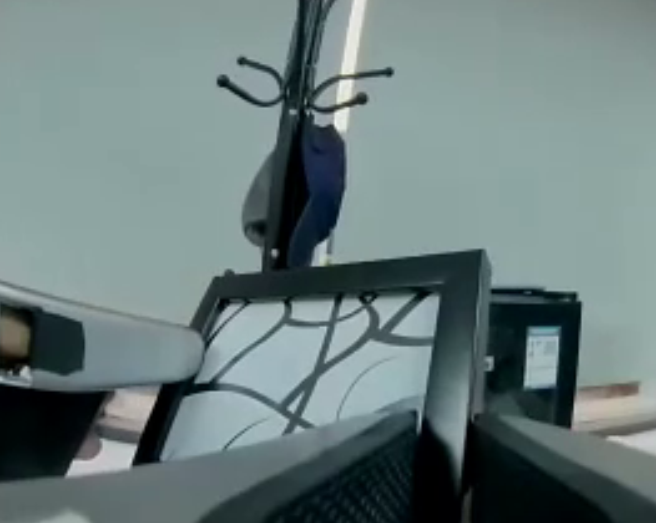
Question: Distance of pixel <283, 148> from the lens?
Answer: roughly 651 mm

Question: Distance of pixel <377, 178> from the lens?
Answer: roughly 1123 mm

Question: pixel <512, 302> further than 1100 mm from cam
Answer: no

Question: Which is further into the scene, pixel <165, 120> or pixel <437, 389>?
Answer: pixel <165, 120>

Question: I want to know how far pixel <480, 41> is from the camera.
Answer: roughly 1094 mm

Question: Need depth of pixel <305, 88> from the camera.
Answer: roughly 640 mm

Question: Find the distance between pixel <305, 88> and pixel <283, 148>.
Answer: roughly 113 mm

